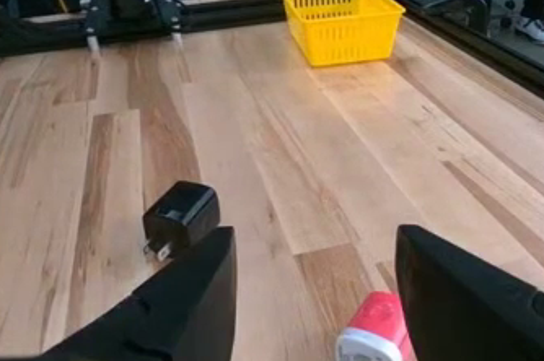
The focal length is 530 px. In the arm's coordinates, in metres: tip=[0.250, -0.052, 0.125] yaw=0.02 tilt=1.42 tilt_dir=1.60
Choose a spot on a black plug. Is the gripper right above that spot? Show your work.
Black plug: at (184, 217)
Where the gripper would land: below the picture
Error right in the picture ≈ -0.071 m
Error up in the picture ≈ 0.167 m
Picture right, in the arm's axes = (cos(yaw), sin(yaw)) = (cos(0.02), sin(0.02)) = (1.000, 0.020)
Picture up, in the arm's axes = (-sin(yaw), cos(yaw)) = (-0.020, 1.000)
Move = error right · picture right + error up · picture up = -0.071 · (1.000, 0.020) + 0.167 · (-0.020, 1.000) = (-0.074, 0.166) m
Target = tip + move = (0.250, -0.052) + (-0.074, 0.166) = (0.176, 0.114) m
Length of the move = √((-0.074)² + 0.166²) = 0.182 m
Lined up (within 0.02 m)? 0.182 ≥ 0.02, so no
